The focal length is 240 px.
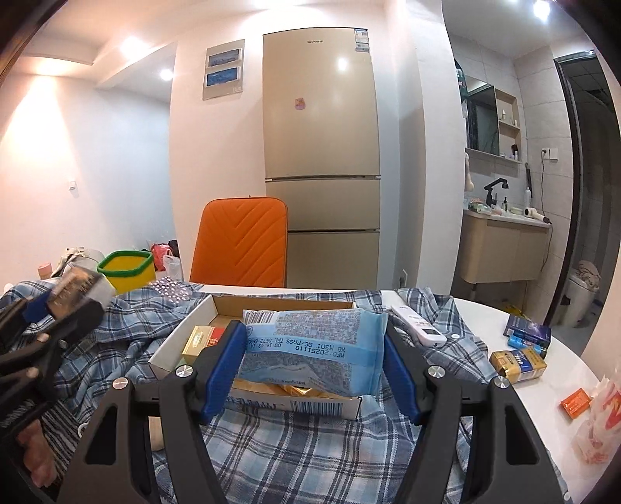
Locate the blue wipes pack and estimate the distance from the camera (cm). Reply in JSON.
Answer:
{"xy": [314, 345], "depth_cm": 10.0}

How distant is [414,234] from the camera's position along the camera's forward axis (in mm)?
1260

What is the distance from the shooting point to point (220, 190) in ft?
5.146

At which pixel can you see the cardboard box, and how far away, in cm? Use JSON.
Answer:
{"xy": [182, 336], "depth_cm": 29.1}

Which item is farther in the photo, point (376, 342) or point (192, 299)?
point (192, 299)

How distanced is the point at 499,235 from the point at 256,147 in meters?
1.627

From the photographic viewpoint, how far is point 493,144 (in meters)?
1.373

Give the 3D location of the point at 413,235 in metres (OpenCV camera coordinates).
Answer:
(0.586, -0.146, 1.260)

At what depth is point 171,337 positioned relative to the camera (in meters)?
0.267

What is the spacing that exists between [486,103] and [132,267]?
244.6 cm

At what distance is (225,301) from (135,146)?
312.2cm

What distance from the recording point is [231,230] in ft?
2.314

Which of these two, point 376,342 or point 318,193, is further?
point 318,193

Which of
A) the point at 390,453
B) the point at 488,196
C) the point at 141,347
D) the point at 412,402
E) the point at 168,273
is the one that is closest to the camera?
the point at 412,402

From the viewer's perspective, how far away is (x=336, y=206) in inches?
41.26

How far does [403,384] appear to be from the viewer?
7.2 cm

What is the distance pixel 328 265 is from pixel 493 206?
1.332m

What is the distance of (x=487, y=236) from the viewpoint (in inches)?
41.74

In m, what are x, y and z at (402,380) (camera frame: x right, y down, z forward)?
(0.033, 0.043, 0.073)
